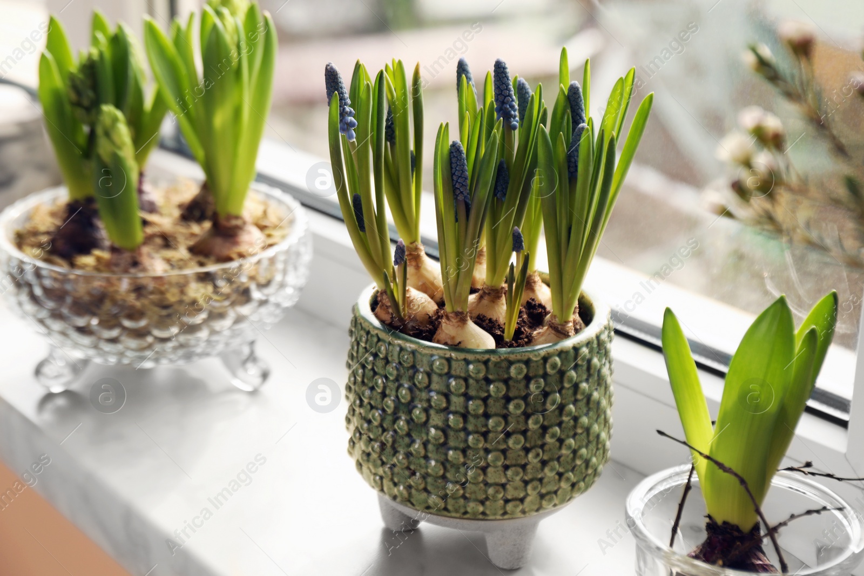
Hey, how wide's the grape hyacinth plant at [480, 198]? Round it.
About 0.14 metres
i wonder if the blue flower spike at [343, 100] is wider than 0.022 metres
Reply YES or NO.
NO
Exceeds 0.08 metres in width: the bubble-textured pot at [478, 419]? Reply YES or NO.
YES
Depth to the bubble-textured pot at [478, 419], please. Round it.
About 0.53 metres
